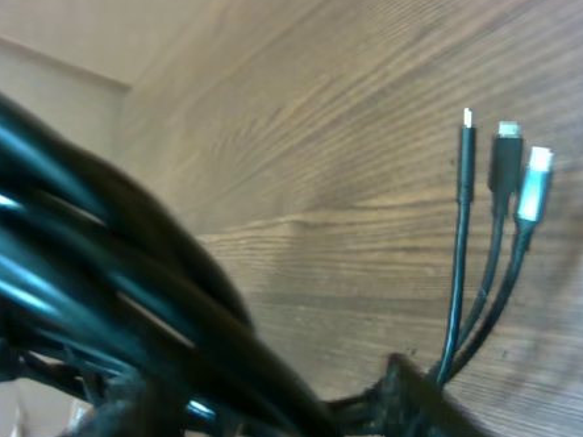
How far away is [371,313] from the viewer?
308 millimetres

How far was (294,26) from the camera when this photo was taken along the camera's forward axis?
45.2 cm

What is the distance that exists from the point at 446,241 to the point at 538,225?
0.182ft

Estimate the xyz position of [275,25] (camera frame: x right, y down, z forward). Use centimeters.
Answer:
(-1.8, -21.9, 48.3)

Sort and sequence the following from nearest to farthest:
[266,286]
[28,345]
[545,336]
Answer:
[28,345] < [545,336] < [266,286]

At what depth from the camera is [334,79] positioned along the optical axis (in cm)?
38.2

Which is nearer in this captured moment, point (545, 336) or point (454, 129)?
point (545, 336)

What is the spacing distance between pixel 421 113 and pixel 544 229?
0.117 meters

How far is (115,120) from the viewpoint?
1002mm

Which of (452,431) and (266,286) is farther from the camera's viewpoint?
(266,286)

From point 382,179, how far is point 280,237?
0.421 ft

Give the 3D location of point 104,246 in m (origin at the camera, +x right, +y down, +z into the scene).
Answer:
(-0.036, 0.006, 0.083)

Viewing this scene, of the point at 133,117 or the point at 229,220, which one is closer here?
the point at 229,220

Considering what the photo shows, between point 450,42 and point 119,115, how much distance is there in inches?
35.06

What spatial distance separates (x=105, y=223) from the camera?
8.5cm

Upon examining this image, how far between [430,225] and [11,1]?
80.0cm

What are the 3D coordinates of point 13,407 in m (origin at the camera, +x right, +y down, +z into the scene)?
(-0.533, 0.362, 0.811)

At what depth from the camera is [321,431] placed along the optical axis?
9.4 centimetres

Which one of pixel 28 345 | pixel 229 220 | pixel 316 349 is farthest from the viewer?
pixel 229 220

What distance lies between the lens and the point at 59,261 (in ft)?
0.266

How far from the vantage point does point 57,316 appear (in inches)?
3.19

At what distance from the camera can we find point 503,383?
9.01 inches

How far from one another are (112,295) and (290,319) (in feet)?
1.009
